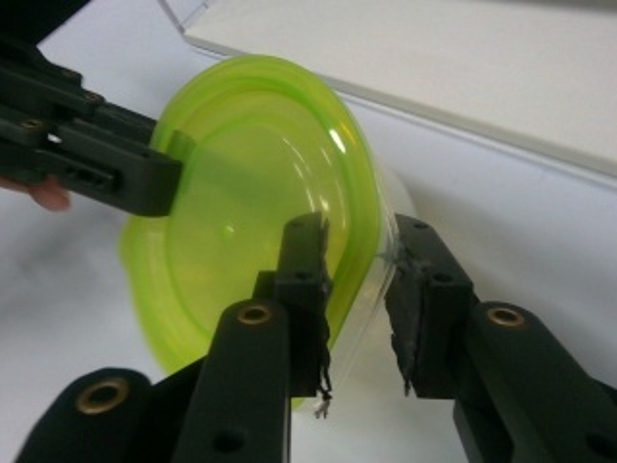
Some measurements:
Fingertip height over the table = 6.5 cm
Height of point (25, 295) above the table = 0.0 cm
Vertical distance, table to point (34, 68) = 9.3 cm
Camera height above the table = 16.2 cm
